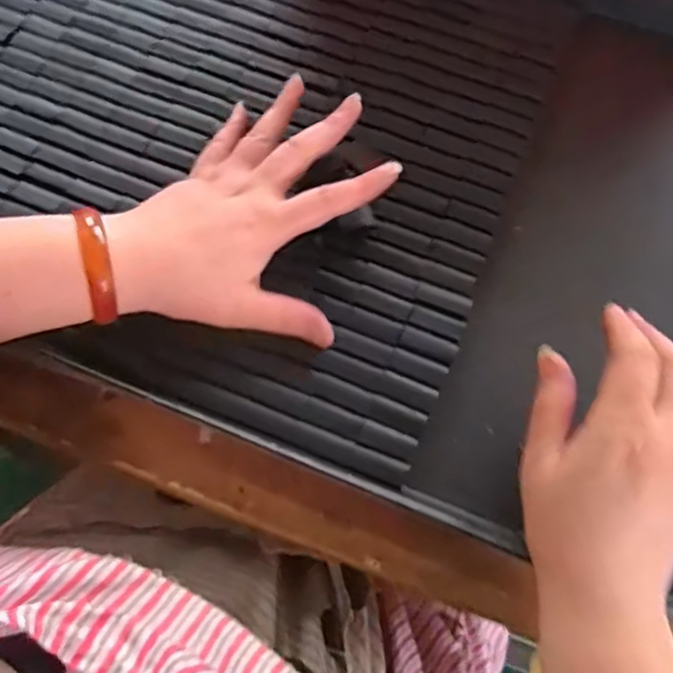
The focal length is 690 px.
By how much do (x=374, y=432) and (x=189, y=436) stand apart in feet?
0.36

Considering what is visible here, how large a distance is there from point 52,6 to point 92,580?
407 mm

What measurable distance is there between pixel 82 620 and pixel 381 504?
0.18m

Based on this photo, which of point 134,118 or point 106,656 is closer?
point 106,656

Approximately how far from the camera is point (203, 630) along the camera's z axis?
0.29 meters

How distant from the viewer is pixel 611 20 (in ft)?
1.65

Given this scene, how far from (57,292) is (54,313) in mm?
12

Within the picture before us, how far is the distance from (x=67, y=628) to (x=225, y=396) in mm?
164

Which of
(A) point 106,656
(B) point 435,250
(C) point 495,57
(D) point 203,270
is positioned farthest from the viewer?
(C) point 495,57

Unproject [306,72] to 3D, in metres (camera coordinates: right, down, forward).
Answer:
(-0.022, -0.174, 0.468)

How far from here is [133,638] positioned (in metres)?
0.24

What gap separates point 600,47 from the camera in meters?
0.49

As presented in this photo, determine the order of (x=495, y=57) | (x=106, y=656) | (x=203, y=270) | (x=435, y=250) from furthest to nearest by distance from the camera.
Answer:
(x=495, y=57) > (x=435, y=250) > (x=203, y=270) > (x=106, y=656)

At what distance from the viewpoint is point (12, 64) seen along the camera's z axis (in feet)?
1.53

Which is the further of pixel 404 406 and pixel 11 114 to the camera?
pixel 11 114

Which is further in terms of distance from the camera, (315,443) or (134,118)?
(134,118)

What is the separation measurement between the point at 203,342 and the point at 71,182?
14.2 centimetres

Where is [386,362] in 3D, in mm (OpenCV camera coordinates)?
(27, 16, 389)

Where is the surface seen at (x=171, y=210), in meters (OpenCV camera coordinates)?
(-0.092, -0.068, 0.378)

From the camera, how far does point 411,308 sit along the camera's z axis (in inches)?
15.78

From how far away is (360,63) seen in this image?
476 millimetres

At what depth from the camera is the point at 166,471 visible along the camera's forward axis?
392 mm

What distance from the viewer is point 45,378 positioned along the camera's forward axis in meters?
0.41
